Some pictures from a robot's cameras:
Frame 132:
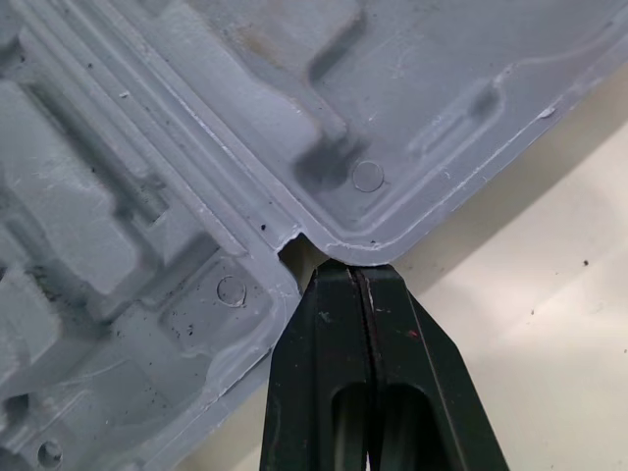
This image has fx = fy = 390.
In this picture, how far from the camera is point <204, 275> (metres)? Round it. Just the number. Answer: 0.10
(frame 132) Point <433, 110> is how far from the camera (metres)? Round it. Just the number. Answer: 0.10
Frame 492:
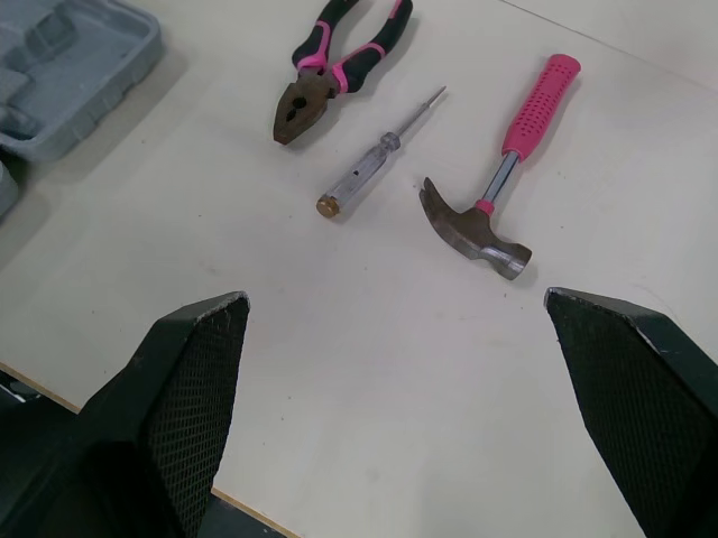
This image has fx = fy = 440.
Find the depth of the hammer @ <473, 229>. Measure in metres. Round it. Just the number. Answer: 0.24
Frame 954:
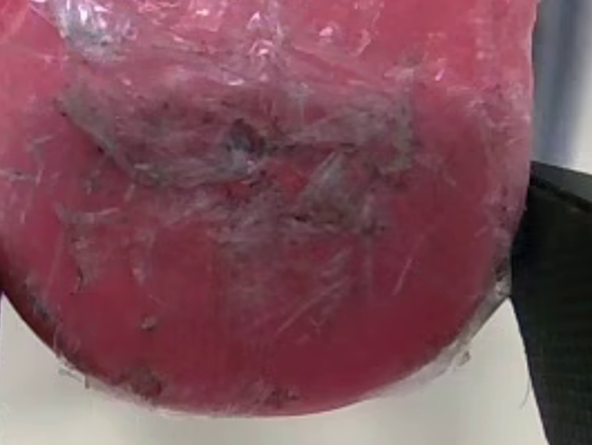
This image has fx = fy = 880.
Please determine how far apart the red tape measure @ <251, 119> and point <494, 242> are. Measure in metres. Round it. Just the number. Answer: 0.03
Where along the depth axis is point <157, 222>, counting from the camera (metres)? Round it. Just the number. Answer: 0.08
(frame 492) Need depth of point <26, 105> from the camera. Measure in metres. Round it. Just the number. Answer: 0.25
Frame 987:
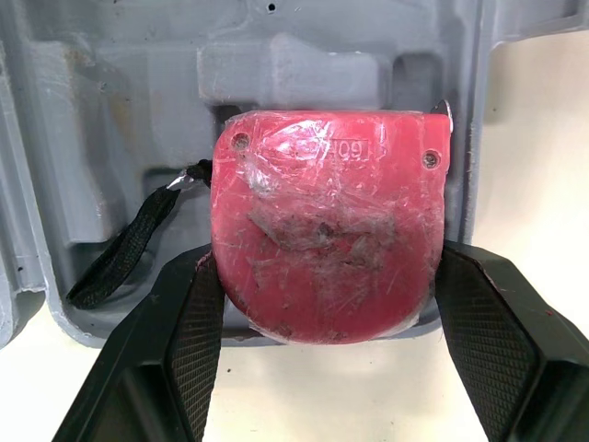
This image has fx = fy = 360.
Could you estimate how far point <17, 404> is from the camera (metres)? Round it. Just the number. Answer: 0.13
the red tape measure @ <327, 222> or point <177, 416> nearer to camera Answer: point <177, 416>
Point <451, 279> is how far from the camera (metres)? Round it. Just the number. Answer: 0.09
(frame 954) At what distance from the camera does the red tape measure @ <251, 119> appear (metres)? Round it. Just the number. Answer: 0.08
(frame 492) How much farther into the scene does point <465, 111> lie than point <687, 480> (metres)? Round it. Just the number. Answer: 0.23
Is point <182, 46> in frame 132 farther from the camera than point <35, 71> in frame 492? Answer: no
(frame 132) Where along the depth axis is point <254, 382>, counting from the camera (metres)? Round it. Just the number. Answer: 0.08
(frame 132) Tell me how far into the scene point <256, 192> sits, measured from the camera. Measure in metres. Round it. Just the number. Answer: 0.09
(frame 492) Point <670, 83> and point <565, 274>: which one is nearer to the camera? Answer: point <565, 274>
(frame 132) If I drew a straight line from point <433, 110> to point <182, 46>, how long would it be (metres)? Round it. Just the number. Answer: 0.07
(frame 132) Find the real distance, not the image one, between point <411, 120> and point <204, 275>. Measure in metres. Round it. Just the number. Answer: 0.07
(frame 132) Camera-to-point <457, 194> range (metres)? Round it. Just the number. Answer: 0.09
